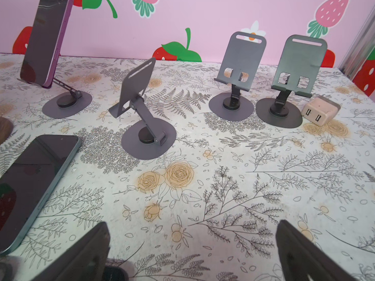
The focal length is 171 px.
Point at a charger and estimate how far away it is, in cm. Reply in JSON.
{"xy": [320, 113], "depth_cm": 28.9}
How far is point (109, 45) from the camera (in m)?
0.502
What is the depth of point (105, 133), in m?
0.283
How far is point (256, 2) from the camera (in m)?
0.411
